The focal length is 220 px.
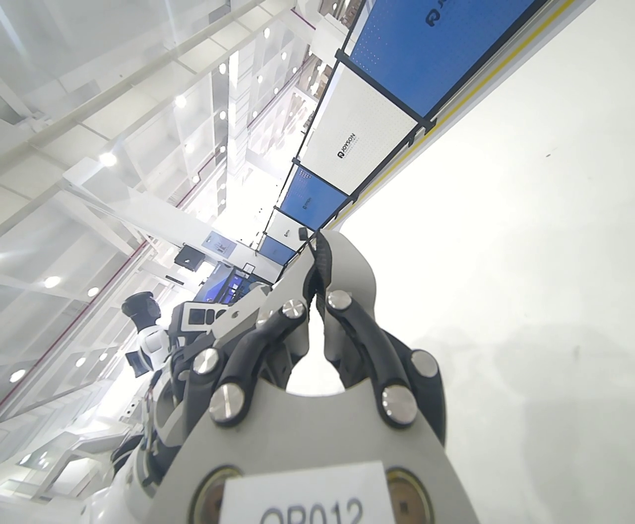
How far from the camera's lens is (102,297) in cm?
395.3

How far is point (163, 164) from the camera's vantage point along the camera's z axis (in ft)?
12.837

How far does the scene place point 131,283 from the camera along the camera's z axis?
14.810ft

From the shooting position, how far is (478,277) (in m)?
0.207

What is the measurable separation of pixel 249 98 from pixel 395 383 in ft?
19.858

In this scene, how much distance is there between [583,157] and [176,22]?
15.881 ft

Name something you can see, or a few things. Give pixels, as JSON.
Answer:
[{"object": "zip tie", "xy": [303, 234]}]

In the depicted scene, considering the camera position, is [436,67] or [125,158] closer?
[436,67]

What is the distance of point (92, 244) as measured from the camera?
3576mm

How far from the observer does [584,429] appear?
4.39 inches

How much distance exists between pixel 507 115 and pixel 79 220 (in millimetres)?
4649

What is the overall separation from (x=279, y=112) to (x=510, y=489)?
6.463m

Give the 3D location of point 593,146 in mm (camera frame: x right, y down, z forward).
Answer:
(206, -78, 174)

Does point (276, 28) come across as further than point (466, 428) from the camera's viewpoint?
Yes

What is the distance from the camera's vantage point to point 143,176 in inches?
143.48

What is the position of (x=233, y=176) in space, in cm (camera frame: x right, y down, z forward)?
(-242.8, -169.3, 541.2)

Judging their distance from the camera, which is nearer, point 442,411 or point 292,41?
point 442,411

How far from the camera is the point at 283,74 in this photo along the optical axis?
17.272ft
